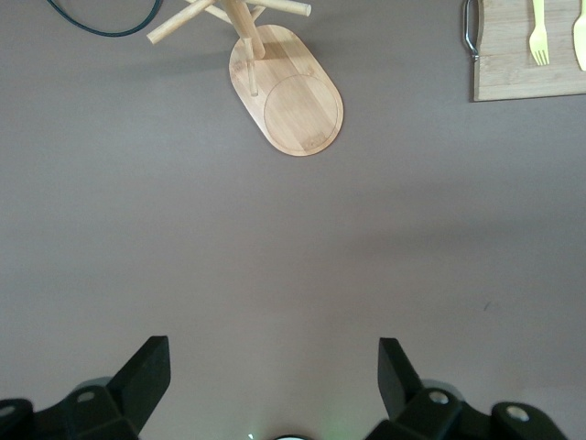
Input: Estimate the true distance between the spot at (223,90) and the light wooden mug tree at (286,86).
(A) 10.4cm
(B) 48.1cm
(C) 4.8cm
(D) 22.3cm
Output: A
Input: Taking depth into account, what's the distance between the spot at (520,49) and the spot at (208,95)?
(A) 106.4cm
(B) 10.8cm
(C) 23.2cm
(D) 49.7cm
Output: D
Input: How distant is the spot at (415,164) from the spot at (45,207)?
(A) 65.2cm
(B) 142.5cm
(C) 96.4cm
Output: A
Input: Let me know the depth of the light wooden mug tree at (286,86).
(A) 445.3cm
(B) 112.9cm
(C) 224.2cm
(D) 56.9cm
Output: D
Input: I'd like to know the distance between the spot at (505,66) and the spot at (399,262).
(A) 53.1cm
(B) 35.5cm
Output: B
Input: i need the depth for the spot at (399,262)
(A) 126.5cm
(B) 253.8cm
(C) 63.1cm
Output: C
